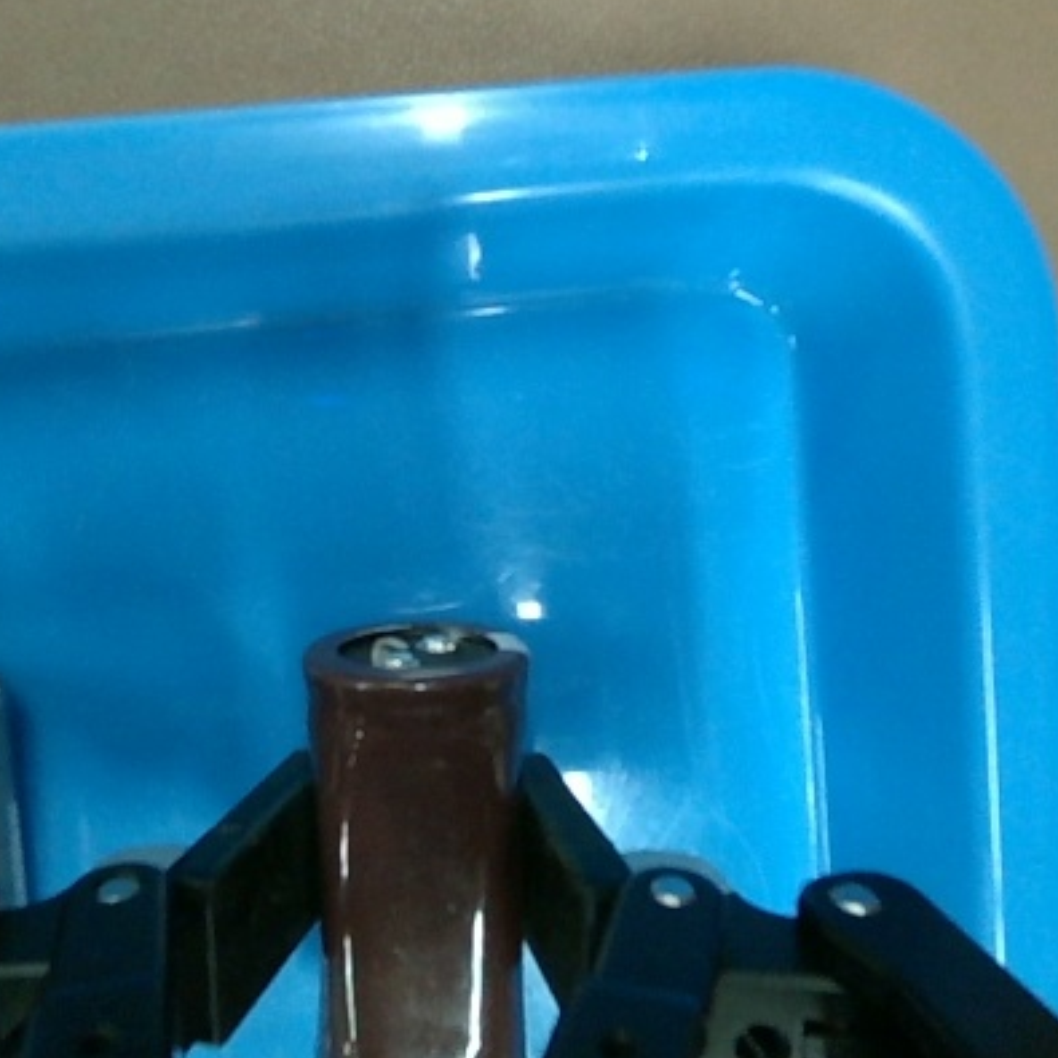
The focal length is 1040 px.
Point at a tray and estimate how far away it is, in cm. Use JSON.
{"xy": [424, 129], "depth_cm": 11.5}
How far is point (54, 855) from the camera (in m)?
0.15
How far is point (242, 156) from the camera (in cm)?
11.3
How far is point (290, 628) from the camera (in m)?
0.15
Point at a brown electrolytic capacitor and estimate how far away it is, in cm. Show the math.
Location: (413, 871)
Edges: (320, 853), (512, 853)
Size in the image = 512 - 320 = 192 px
True size: about 2.4 cm
Depth = focal length * true size / size in the image = 1040 * 2.4 / 192 = 13.0 cm
